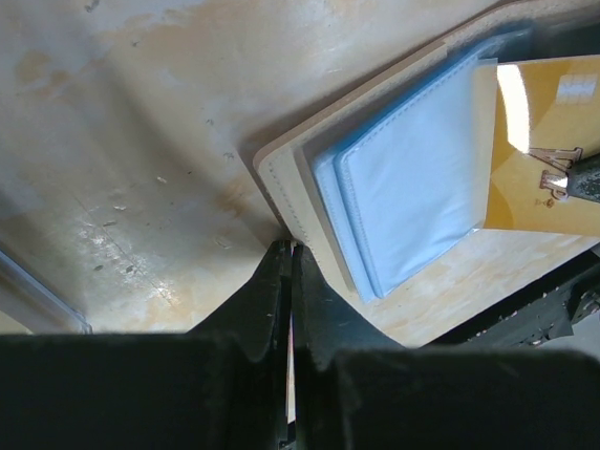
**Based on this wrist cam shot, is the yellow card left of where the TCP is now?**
no

